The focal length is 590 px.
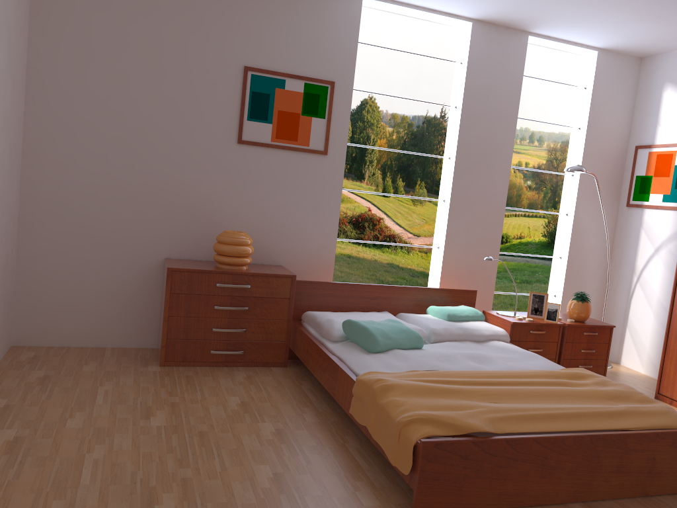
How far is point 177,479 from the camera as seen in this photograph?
2.28m

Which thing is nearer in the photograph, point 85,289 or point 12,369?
point 12,369

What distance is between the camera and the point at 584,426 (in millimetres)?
2474

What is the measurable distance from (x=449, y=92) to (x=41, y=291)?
186 inches

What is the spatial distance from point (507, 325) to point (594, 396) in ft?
4.20

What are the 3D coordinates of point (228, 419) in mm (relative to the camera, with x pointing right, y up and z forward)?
(-549, -823, 2925)

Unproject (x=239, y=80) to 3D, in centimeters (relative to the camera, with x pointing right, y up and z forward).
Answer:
(-67, 117, 395)

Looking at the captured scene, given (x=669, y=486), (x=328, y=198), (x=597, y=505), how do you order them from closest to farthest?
(x=597, y=505)
(x=669, y=486)
(x=328, y=198)

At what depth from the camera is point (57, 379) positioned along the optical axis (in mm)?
3218

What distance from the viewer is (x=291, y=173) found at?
4.14 metres

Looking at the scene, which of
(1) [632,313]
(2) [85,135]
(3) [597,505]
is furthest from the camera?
(1) [632,313]

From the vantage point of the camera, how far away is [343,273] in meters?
6.61

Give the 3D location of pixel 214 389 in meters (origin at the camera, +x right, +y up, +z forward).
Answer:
(-0.70, -0.77, 3.32)

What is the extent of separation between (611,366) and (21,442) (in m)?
4.31

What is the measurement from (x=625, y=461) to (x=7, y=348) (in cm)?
345

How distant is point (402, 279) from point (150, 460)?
15.3 ft

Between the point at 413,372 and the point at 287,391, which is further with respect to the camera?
the point at 287,391

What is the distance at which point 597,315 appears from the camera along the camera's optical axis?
17.0 feet

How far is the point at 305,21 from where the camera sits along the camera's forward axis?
404cm

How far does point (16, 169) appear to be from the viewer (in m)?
3.46

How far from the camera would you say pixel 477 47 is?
448cm

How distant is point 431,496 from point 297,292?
201 cm

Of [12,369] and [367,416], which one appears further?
[12,369]
